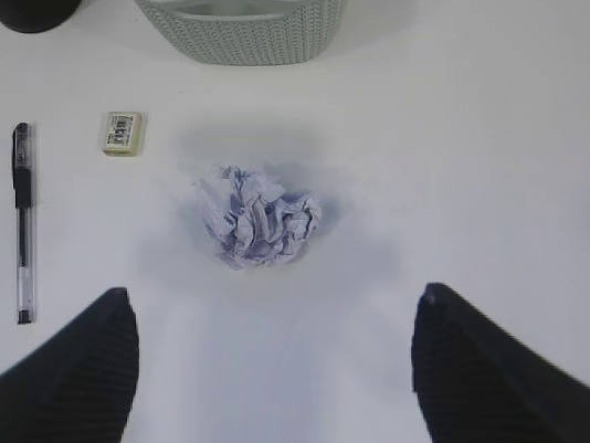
Find the distance between the crumpled waste paper seen at (254, 217) and the green woven basket seen at (235, 10). (in inches) Answer: Around 5 inches
How far is the crumpled waste paper seen at (254, 217) from me, looking through this camera, in inches? Answer: Around 13 inches
Depth reading at the green woven basket seen at (235, 10), in inches? Answer: Around 13 inches
Farther one, the spot at pixel (103, 305) or the spot at pixel (252, 393)? Answer: The spot at pixel (252, 393)
is the camera less than 30 inches away from the spot at pixel (301, 76) Answer: Yes
How far away from the viewer does the spot at pixel (297, 425) sit, in inches? Answer: Around 13 inches
From the spot at pixel (301, 76), how far is the spot at pixel (21, 284), in inches? Answer: Around 10 inches
Please compute the straight-line distance between the spot at pixel (297, 425) and the spot at pixel (103, 305). (in inches) Answer: Around 10 inches
